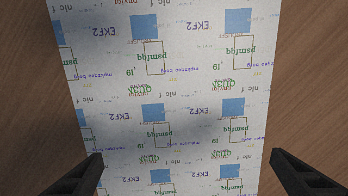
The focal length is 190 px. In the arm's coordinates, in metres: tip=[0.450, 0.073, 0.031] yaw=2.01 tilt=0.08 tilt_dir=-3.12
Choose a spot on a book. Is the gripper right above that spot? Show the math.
Book: pixel (170, 91)
Going straight down, the gripper lands at: (179, 108)
Offset right in the picture ≈ -0.005 m
Offset up in the picture ≈ 0.015 m
Picture right, in the arm's axes = (cos(yaw), sin(yaw)) = (cos(2.01), sin(2.01)) = (-0.425, 0.905)
Picture up, in the arm's axes = (-sin(yaw), cos(yaw)) = (-0.905, -0.425)
Move = offset right · picture right + offset up · picture up = -0.005 · (-0.425, 0.905) + 0.015 · (-0.905, -0.425) = (-0.011, -0.011) m
Goal = tip + move = (0.450, 0.073) + (-0.011, -0.011) = (0.439, 0.062) m
Length of the move = √((-0.011)² + (-0.011)²) = 0.016 m
Lined up (within 0.02 m)? 0.016 < 0.02, so yes
